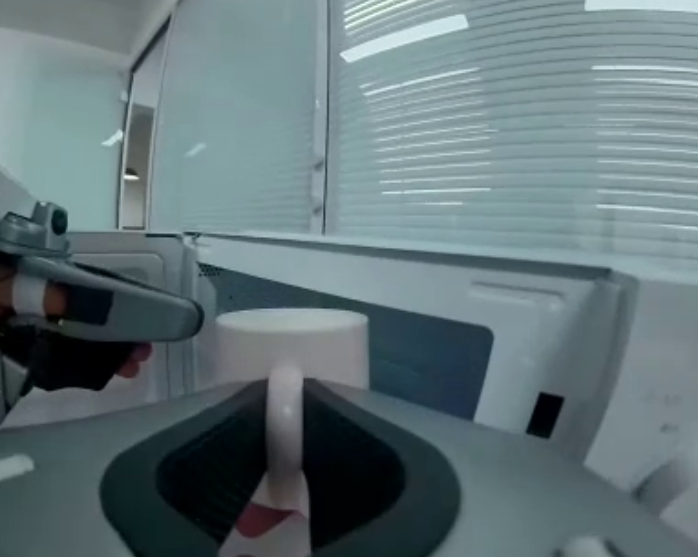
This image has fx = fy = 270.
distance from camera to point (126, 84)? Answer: Along the camera's viewing axis, point (126, 84) is 166.7 cm out.
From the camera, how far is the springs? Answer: I don't see the springs anywhere in the frame.
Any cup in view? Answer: Yes.
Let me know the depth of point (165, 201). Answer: Looking through the camera, point (165, 201) is about 118.0 cm away.
